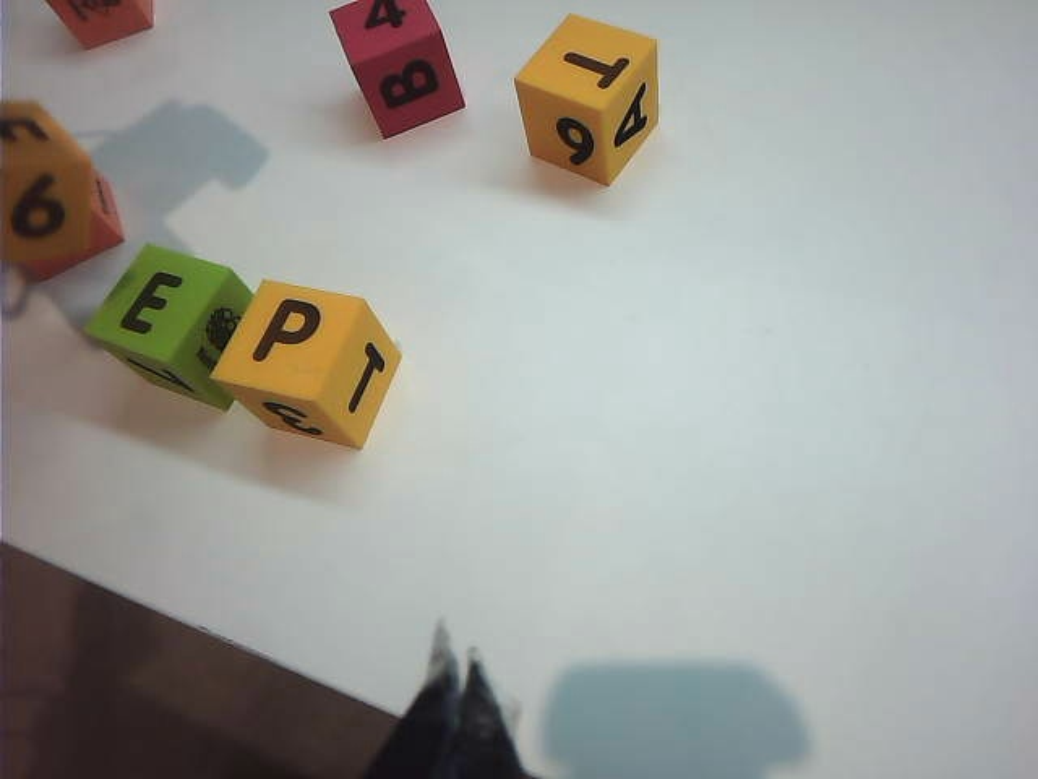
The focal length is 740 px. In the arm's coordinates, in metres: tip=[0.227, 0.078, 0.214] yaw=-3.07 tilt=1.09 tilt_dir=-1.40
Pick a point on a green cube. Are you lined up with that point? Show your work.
Green cube: at (167, 317)
Spot straight below the gripper: (597, 768)
Offset right in the image ≈ -0.178 m
Offset up in the image ≈ 0.168 m
Image right, in the arm's axes = (cos(yaw), sin(yaw)) = (cos(-3.07), sin(-3.07)) = (-0.997, -0.072)
Image up, in the arm's axes = (-sin(yaw), cos(yaw)) = (0.072, -0.997)
Move = offset right * image right + offset up * image up = -0.178 * (-0.997, -0.072) + 0.168 * (0.072, -0.997) = (0.190, -0.155) m
Goal = tip + move = (0.227, 0.078) + (0.190, -0.155) = (0.417, -0.077) m
Distance to move = sqrt(0.190^2 + (-0.155)^2) = 0.245 m
Lined up (within 0.02 m)? 0.245 >= 0.02, so no
